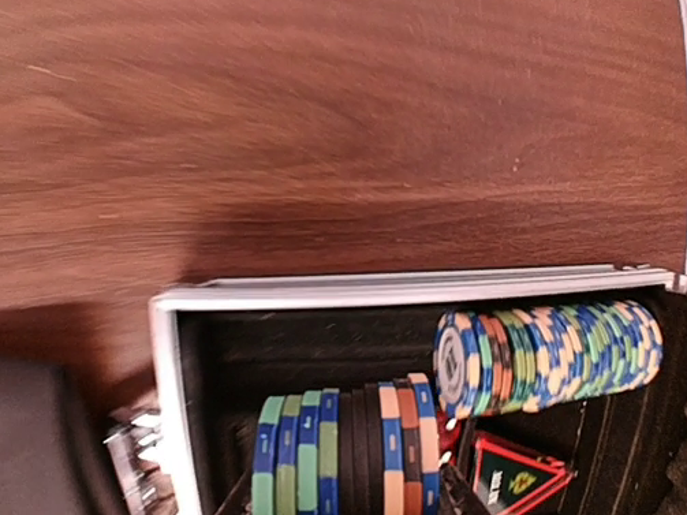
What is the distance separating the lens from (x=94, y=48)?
0.511 feet

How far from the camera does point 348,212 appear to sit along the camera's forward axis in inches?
6.99

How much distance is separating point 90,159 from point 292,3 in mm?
101

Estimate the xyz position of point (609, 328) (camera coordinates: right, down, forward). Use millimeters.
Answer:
(102, 28, 158)

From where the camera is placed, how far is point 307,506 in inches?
2.98

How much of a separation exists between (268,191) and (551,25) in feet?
0.472

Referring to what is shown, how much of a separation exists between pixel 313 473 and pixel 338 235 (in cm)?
11.0

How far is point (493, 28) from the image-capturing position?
0.565 ft

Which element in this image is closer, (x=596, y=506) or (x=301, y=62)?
(x=301, y=62)

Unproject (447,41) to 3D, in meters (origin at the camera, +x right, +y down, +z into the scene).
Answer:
(0.042, -0.087, 0.171)

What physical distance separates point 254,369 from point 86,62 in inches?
5.57

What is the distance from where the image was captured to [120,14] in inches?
6.09

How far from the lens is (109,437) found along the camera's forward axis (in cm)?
17.1

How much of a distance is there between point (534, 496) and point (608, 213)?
5.56 inches

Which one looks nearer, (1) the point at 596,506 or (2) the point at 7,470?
(2) the point at 7,470

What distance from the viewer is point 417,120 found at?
175 mm

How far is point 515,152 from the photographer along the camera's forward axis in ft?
0.596

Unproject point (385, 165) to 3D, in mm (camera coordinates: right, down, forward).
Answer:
(16, -35, 176)

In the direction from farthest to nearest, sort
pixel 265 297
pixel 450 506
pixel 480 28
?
1. pixel 480 28
2. pixel 265 297
3. pixel 450 506

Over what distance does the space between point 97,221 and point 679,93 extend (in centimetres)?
28.3

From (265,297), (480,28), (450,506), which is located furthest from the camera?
(480,28)

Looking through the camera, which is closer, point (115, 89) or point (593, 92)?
point (115, 89)

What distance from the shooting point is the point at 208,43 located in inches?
6.35
